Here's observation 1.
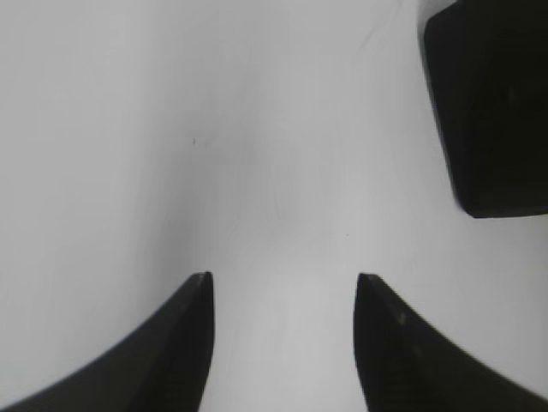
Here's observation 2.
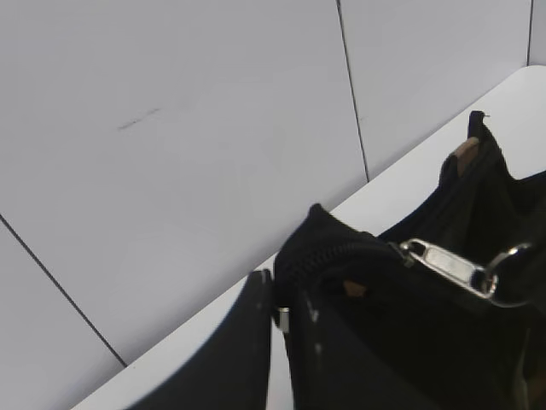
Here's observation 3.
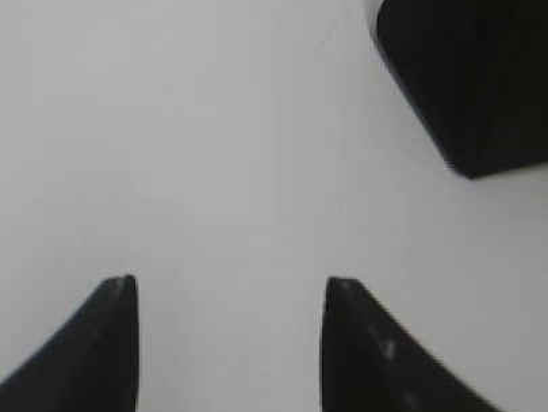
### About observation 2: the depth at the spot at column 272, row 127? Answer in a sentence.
The depth is 481 mm.

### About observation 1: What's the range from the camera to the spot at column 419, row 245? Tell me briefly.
Around 322 mm.

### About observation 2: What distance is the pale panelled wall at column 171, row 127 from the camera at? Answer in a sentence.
It's about 409 mm away.

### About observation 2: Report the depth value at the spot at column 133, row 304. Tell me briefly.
Somewhere near 450 mm.

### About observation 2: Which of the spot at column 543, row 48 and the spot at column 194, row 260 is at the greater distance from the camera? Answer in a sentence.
The more distant is the spot at column 543, row 48.

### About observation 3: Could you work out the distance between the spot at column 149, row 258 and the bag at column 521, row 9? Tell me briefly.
About 256 mm.

